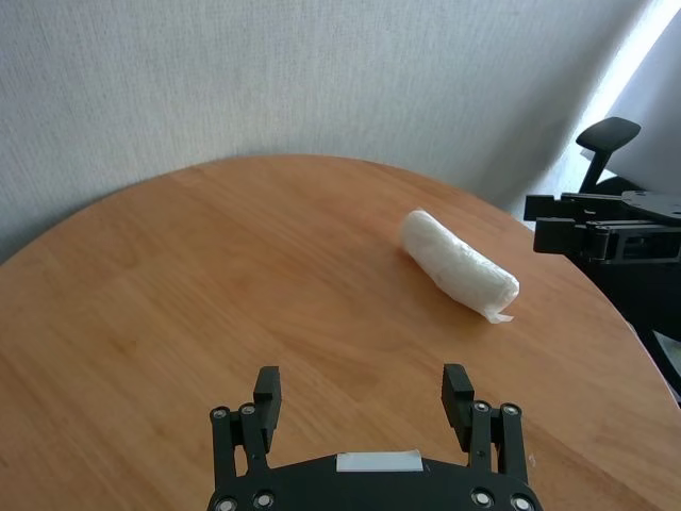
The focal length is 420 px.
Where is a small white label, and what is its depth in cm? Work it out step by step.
Location: (348, 462)
Edges: (336, 462), (420, 460)
Apparent size = √((420 − 336)² + (462 − 460)²) = 84 px
Physical size ≈ 2.3 cm
Distance = focal length × physical size / apparent size = 420 × 2.3 / 84 = 11.5 cm
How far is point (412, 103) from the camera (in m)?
0.689
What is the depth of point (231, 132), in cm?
51.8
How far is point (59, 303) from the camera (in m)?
0.354
